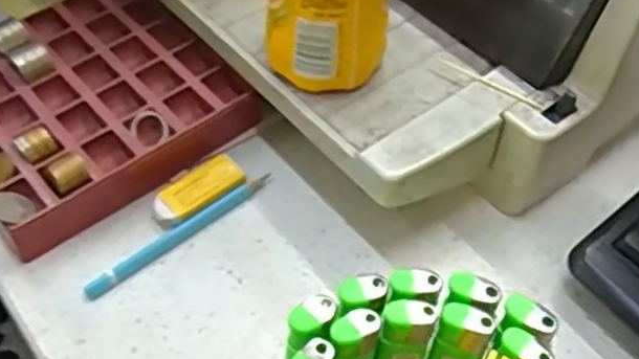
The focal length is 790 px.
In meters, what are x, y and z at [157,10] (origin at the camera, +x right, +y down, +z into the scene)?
(-0.100, -0.104, 0.481)

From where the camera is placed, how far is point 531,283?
413mm

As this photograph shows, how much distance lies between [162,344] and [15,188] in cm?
11.1

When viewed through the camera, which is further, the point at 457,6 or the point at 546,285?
the point at 457,6

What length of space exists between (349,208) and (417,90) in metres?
0.073

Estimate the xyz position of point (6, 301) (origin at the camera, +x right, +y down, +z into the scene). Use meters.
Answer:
(-0.152, 0.059, 0.382)

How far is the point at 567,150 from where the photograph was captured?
426mm

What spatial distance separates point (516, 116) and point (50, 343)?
0.250 metres

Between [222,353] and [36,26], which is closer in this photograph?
[222,353]

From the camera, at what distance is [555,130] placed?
399 millimetres

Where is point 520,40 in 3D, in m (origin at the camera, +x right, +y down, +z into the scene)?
(0.106, -0.074, 0.423)

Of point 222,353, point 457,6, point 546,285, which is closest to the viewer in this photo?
point 222,353

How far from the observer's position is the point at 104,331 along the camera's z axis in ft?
1.230

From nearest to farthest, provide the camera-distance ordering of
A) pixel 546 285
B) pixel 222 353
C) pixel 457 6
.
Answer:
1. pixel 222 353
2. pixel 546 285
3. pixel 457 6

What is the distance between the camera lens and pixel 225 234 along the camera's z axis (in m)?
0.414

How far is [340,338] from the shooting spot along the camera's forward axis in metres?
0.286

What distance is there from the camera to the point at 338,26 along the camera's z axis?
381mm

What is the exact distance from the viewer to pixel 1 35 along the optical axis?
45.4 centimetres

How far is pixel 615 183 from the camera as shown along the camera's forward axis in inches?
17.95

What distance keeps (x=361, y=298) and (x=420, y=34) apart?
0.200 meters

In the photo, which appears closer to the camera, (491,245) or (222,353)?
(222,353)

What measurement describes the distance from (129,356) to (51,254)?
74mm

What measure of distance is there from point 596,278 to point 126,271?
0.754 feet
